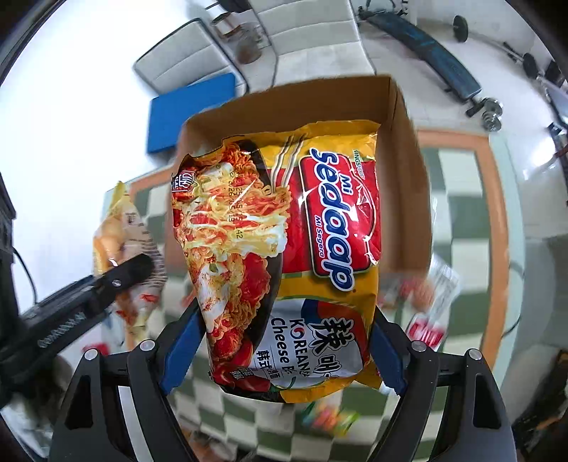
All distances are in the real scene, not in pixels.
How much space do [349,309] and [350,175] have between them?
5.5 cm

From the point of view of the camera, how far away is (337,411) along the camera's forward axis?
207 mm

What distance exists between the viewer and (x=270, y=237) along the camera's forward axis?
0.084 meters

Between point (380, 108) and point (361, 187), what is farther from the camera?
point (380, 108)

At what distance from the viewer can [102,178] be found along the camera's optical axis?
56.8 cm

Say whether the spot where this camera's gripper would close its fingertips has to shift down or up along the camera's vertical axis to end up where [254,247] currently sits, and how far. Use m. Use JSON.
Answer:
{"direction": "up", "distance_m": 0.035}

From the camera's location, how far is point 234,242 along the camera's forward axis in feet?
0.276

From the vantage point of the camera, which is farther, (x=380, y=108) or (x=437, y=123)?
(x=437, y=123)

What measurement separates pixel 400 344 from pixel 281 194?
0.255ft

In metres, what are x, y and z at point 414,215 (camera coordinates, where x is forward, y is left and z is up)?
(0.189, -0.134, 0.028)

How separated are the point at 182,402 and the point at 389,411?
34.5 centimetres

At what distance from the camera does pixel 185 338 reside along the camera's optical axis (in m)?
0.078

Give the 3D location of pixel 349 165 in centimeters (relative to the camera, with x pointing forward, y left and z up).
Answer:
(8.5, -2.9, 3.3)

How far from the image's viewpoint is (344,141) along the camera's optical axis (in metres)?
0.087

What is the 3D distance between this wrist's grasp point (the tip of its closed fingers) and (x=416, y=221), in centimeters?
15.7

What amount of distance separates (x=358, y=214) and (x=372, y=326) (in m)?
0.051

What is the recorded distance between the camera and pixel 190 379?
28.9 centimetres

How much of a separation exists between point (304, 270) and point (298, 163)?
4.4cm

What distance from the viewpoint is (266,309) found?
8.6cm

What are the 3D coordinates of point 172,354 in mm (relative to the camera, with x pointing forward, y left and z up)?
(66, 40, -41)

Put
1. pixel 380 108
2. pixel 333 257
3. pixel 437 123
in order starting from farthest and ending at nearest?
pixel 437 123 > pixel 380 108 > pixel 333 257

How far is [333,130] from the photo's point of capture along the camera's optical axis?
9.0 centimetres

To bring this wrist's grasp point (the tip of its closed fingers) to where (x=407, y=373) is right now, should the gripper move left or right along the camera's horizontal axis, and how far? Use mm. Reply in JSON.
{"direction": "right", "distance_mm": 43}

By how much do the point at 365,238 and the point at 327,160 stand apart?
0.116ft

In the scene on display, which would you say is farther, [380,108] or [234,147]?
[380,108]

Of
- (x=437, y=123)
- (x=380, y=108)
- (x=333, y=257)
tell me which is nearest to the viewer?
(x=333, y=257)

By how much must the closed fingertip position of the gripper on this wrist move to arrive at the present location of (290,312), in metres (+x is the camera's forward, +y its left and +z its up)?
(-0.044, -0.003, 0.009)
